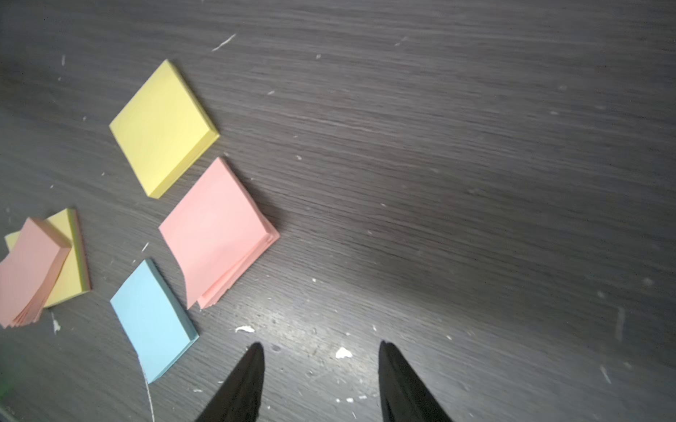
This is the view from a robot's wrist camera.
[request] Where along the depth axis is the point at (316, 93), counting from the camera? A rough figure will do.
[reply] 18 centimetres
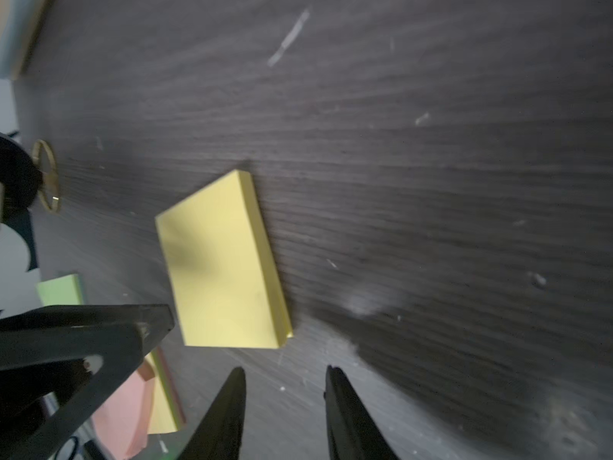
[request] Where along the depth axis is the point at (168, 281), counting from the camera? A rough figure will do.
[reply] 17 centimetres
